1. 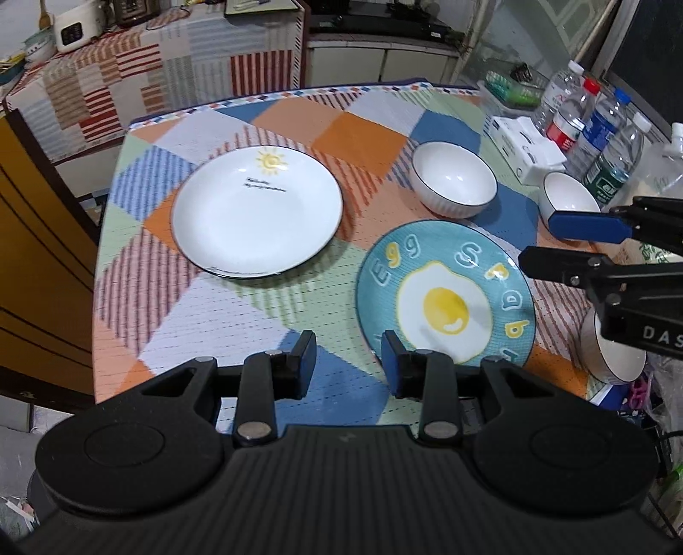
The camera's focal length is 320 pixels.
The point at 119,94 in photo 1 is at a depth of 90.4 cm.
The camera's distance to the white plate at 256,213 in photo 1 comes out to 38.0 cm.
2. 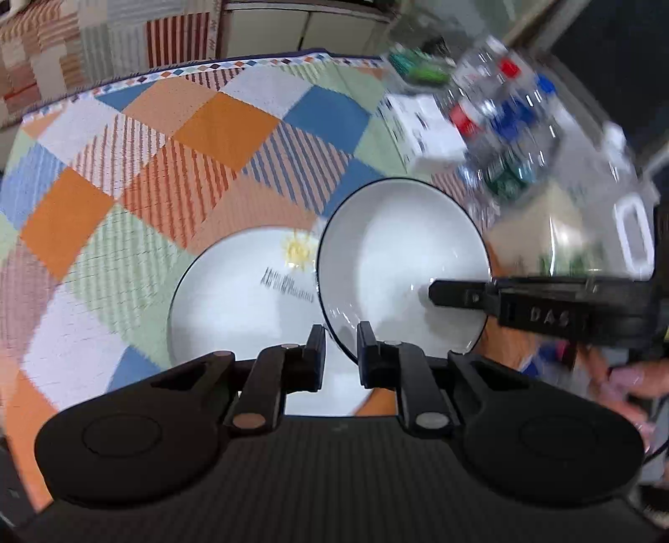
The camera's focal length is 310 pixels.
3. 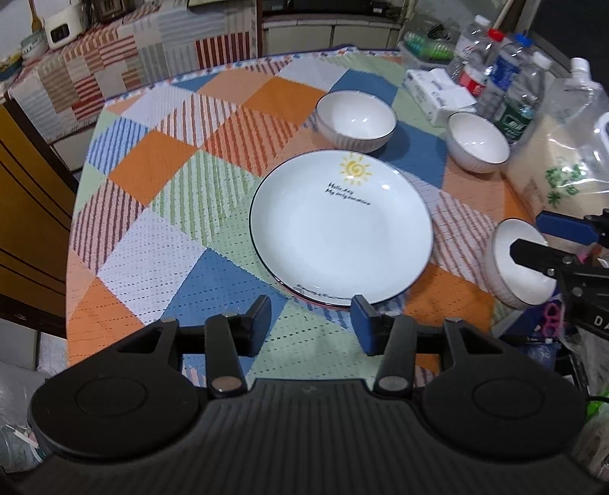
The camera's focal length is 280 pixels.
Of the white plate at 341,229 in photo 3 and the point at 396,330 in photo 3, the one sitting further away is the white plate at 341,229 in photo 3.
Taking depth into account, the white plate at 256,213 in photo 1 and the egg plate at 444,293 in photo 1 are 24.1 cm apart.
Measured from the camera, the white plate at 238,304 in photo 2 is 29.5 cm away.
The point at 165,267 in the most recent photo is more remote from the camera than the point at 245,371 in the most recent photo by 5.0 cm.
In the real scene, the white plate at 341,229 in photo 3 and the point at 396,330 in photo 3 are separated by 24.5 cm, point to point.
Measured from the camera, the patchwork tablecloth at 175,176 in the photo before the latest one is 35.5 cm away.
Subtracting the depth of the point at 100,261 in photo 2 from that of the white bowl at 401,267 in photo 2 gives -8.4 cm.
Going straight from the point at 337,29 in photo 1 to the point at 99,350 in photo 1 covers 137.8 cm.
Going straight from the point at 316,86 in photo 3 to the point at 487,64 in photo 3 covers 34.6 cm.
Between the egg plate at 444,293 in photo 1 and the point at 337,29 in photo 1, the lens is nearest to the egg plate at 444,293 in photo 1.
